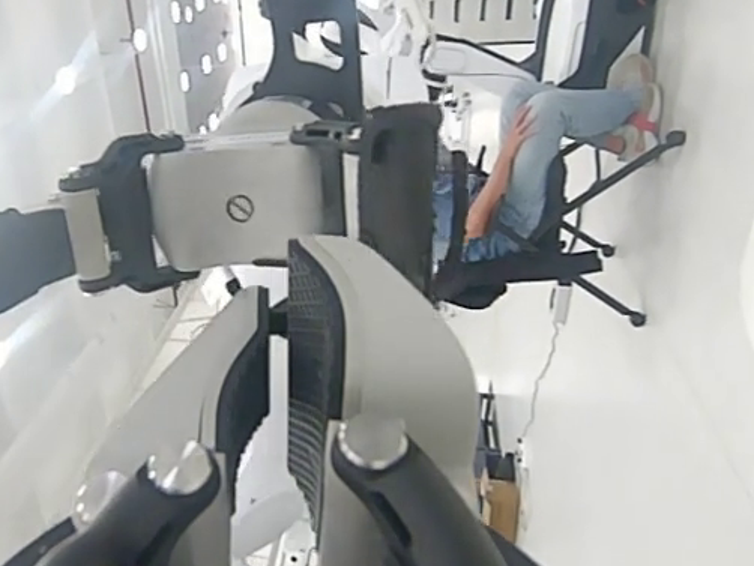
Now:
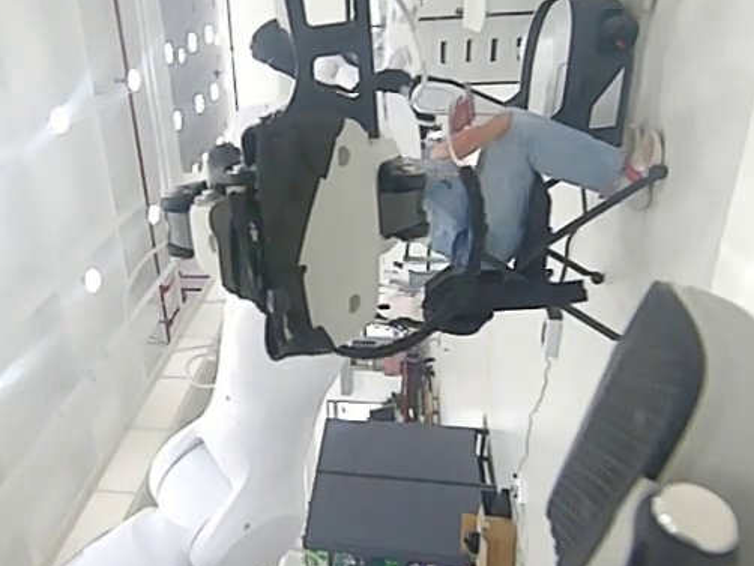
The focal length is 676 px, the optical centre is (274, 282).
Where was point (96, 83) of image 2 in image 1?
[102, 43]
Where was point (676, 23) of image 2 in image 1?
out of view
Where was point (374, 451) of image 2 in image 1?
hidden
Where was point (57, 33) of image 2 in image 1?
out of view
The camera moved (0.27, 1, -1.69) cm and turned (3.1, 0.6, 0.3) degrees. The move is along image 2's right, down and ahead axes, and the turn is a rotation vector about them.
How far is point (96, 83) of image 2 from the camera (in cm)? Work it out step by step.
In image 1: (102, 43)
Lens distortion: small
Corrected for the turn = (102, 43) rotated by (-3.1, -0.6, -0.3) degrees = (96, 84)
Disparity in y = 84 - 83 = 1 px, too small to triangulate
Estimated depth: about 659.3 cm
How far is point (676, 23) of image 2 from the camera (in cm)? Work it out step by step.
In image 1: out of view, so can't triangulate
Estimated depth: about 211.1 cm
